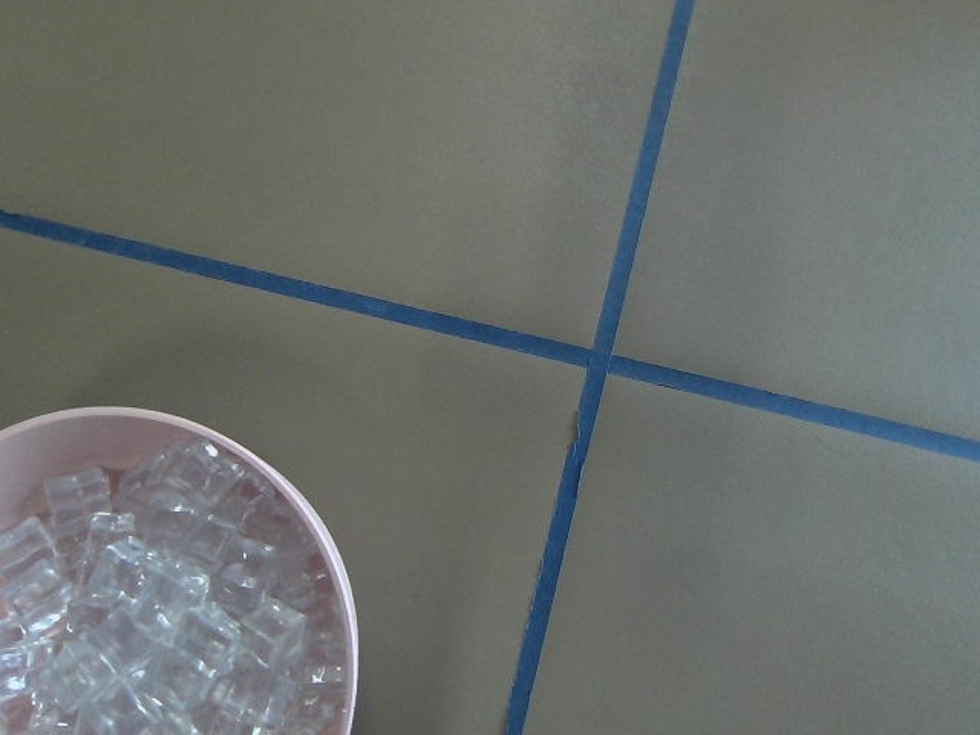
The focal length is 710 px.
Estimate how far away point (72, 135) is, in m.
0.399
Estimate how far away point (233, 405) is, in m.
0.377
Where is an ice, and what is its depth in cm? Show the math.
Pixel: (25, 544)
Opposite edges: (16, 526), (29, 565)
Apparent size = √((29 - 16)² + (565 - 526)²) = 41 px
Physical size ≈ 2.0 cm
Distance from the camera = focal length × physical size / apparent size = 710 × 2.0 / 41 = 34.6 cm
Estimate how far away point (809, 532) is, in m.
0.357
